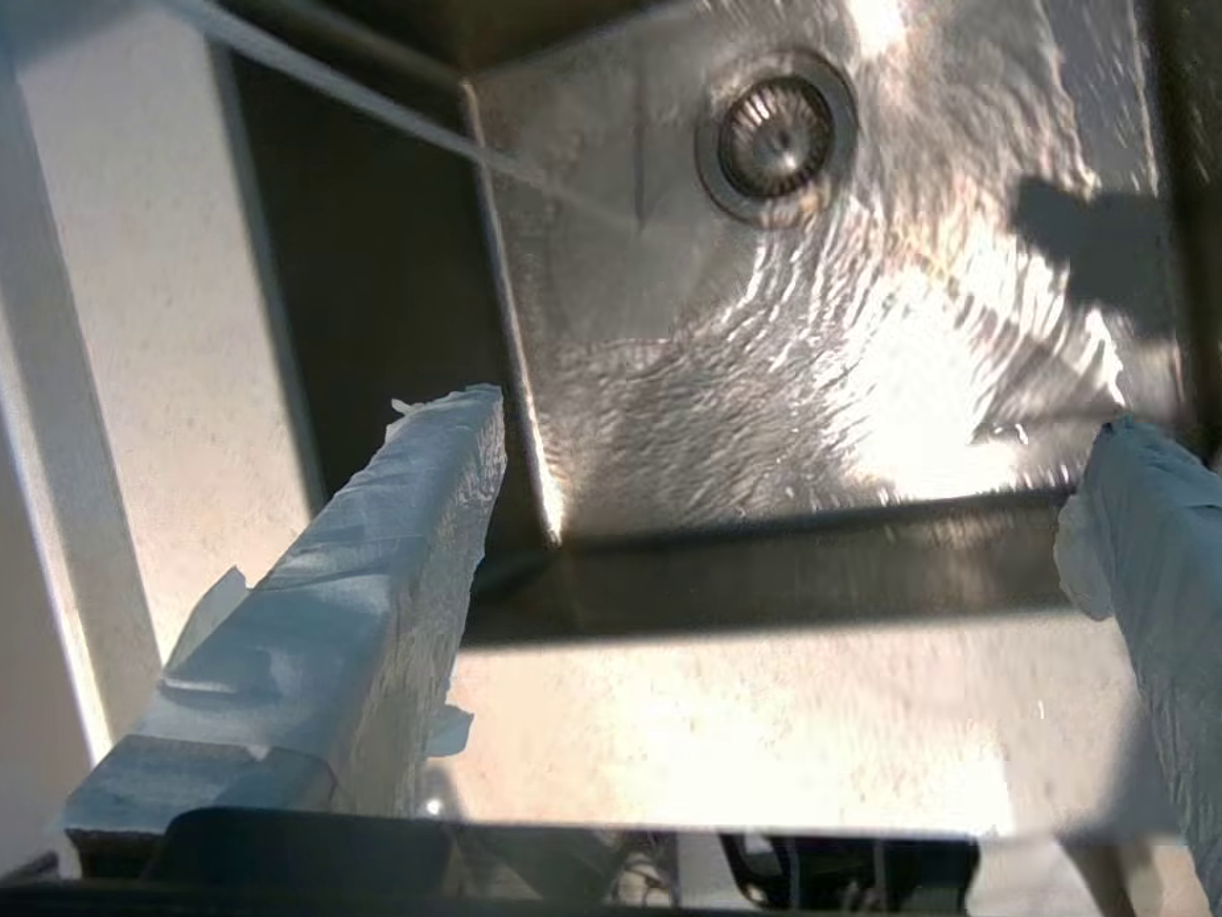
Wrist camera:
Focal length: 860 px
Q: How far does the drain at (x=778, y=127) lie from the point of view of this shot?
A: about 59.6 centimeters
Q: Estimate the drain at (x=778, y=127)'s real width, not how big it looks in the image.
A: about 11.5 centimeters
